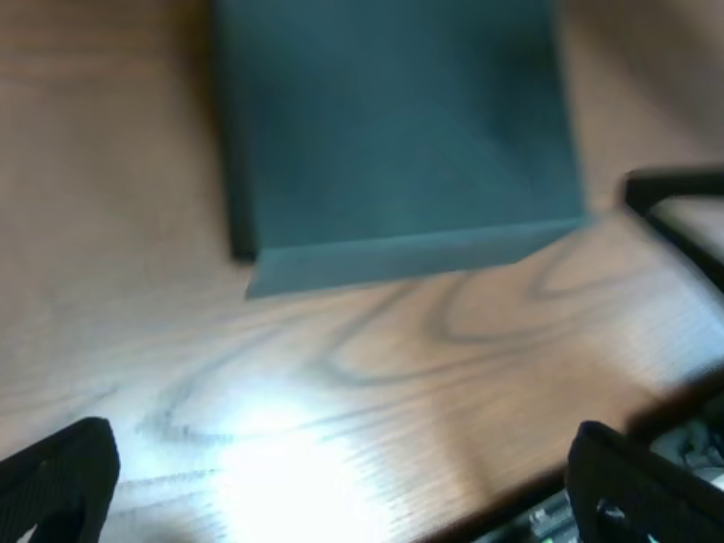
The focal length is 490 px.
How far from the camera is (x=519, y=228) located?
0.991 feet

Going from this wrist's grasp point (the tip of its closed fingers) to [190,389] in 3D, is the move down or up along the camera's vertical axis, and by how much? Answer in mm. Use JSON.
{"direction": "down", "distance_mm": 44}

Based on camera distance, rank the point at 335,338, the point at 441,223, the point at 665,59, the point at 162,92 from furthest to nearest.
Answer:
the point at 665,59, the point at 335,338, the point at 162,92, the point at 441,223

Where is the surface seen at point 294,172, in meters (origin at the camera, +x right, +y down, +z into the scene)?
(-0.034, -0.050, 0.247)

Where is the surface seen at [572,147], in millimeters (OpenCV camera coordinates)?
(132, -79, 315)

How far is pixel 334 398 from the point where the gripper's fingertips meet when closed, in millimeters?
265

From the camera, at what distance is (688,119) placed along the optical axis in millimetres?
479

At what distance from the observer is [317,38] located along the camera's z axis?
25.0 cm

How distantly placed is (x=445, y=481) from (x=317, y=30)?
1.099 ft

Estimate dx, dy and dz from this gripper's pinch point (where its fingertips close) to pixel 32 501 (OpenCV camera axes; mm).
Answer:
(-44, 1, -24)

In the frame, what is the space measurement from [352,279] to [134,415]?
0.545 ft

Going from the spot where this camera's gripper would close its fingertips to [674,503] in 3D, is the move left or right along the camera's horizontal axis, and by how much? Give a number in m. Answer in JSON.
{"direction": "right", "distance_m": 0.047}

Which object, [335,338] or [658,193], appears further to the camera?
[335,338]

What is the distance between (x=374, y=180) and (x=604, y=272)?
28.1cm

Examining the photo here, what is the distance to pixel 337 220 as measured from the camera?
25.6cm

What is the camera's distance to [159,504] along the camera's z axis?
1.017 ft

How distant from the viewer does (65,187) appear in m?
0.284

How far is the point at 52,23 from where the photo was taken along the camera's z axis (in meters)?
0.278

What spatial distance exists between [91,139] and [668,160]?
488 mm

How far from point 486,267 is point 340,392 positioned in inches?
6.02

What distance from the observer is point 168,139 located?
0.305 metres

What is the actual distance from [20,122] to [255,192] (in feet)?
0.518

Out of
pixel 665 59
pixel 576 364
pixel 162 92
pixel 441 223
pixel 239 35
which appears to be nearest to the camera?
pixel 239 35

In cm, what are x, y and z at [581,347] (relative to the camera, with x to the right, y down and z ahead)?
(19.2, 6.7, 43.8)

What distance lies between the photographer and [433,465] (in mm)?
386

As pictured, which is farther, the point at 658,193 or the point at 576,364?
the point at 576,364

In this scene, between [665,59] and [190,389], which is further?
[665,59]
